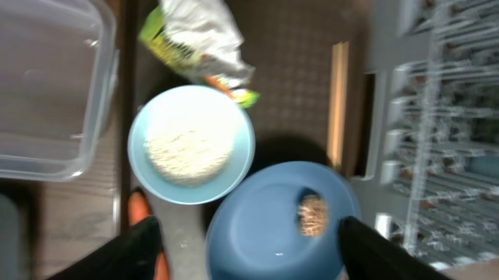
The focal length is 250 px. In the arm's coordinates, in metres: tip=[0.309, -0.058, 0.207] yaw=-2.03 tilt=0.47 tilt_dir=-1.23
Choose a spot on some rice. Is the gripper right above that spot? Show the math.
Rice: at (189, 141)
Spot straight below the gripper: (189, 149)
Error right in the image ≈ 0.000 m
Error up in the image ≈ 0.009 m
Image right, in the arm's axes = (cos(yaw), sin(yaw)) = (cos(-2.03), sin(-2.03)) = (-0.443, -0.896)
Image up, in the arm's axes = (-sin(yaw), cos(yaw)) = (0.896, -0.443)
Move = error right × image right + error up × image up = 0.000 × (-0.443, -0.896) + 0.009 × (0.896, -0.443) = (0.008, -0.004) m
New position = tip + move = (0.309, -0.058) + (0.008, -0.004) = (0.317, -0.062) m
Length of the move = √(0.008² + (-0.004)²) = 0.009 m
Lined up (within 0.02 m)? 0.009 < 0.02, so yes
